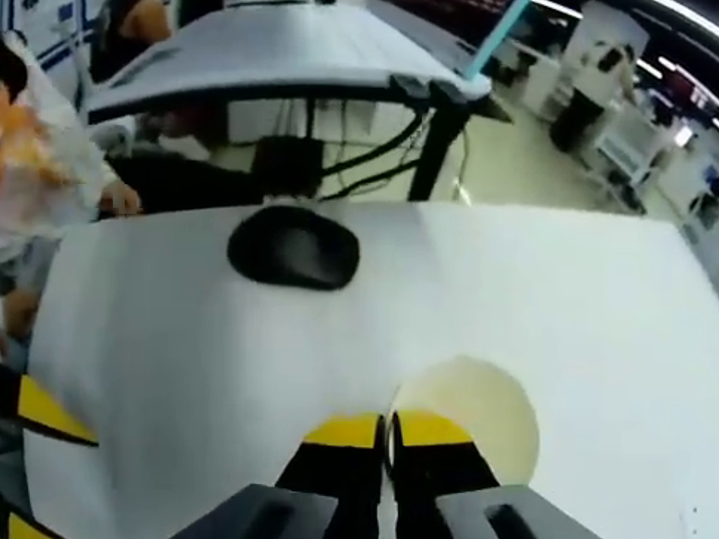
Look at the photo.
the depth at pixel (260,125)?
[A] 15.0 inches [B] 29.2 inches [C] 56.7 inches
C
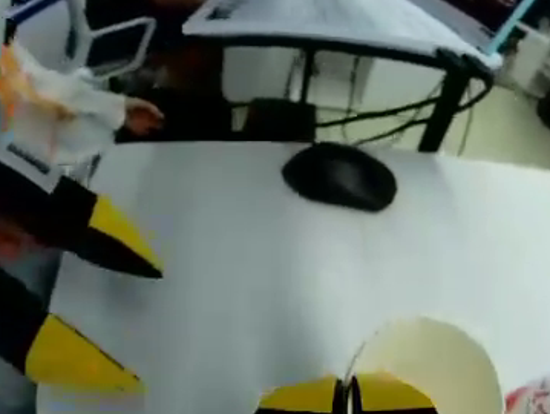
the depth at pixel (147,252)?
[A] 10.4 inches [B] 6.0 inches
B
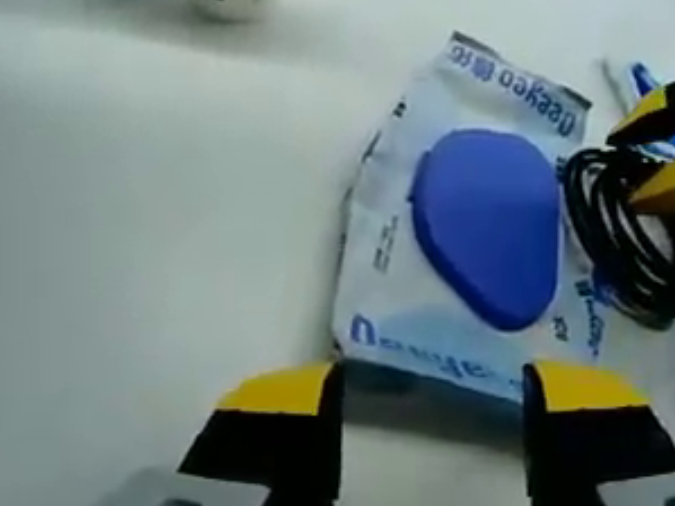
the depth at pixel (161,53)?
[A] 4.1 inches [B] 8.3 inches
B
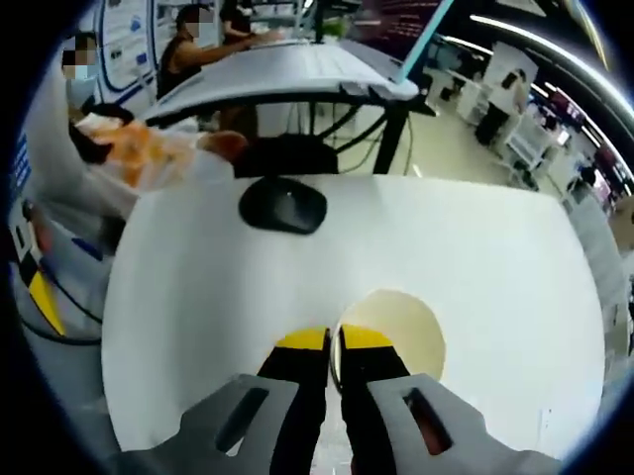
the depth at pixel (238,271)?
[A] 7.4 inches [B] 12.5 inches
A
